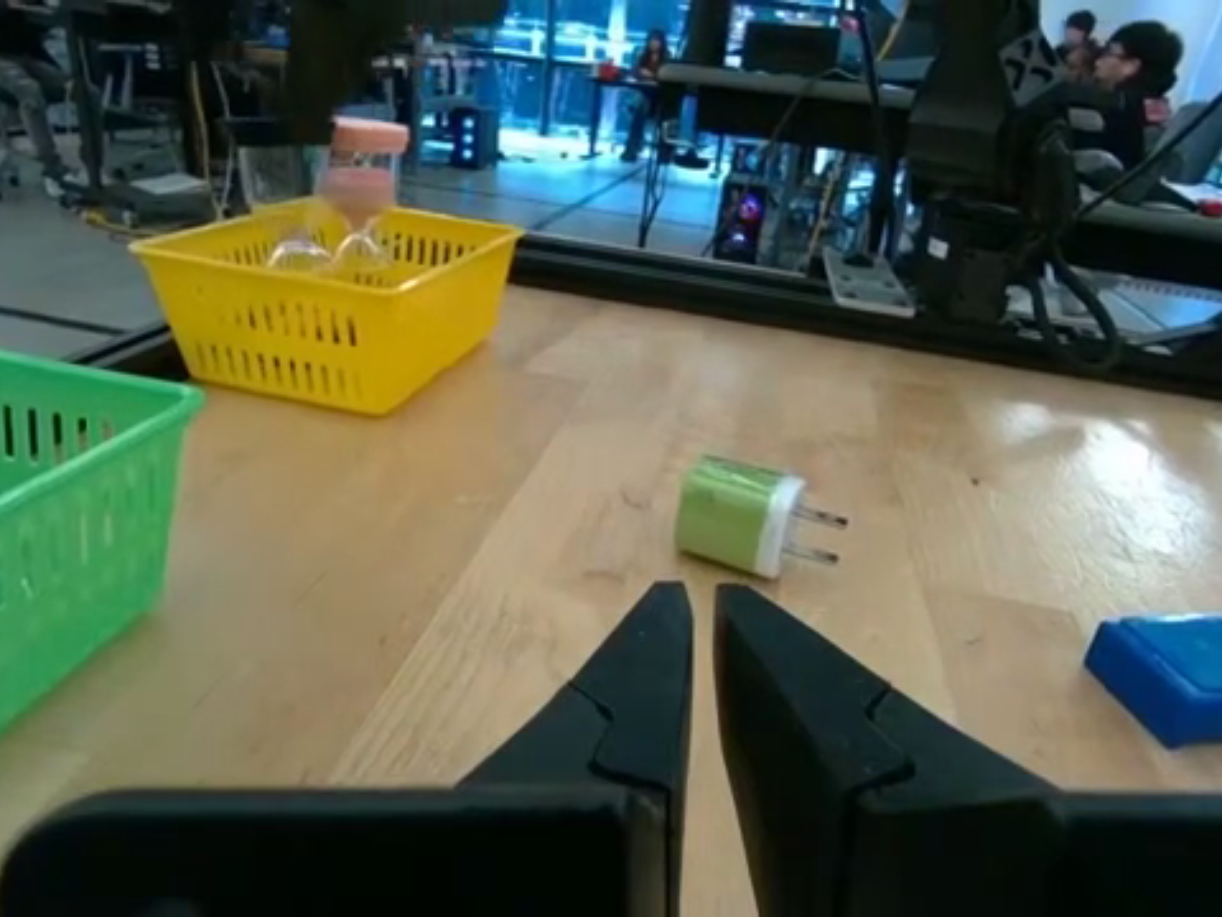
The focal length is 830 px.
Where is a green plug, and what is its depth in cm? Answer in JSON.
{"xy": [737, 513], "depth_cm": 25.2}
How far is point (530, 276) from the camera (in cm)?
54.3
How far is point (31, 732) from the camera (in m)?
0.17
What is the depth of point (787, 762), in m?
0.07
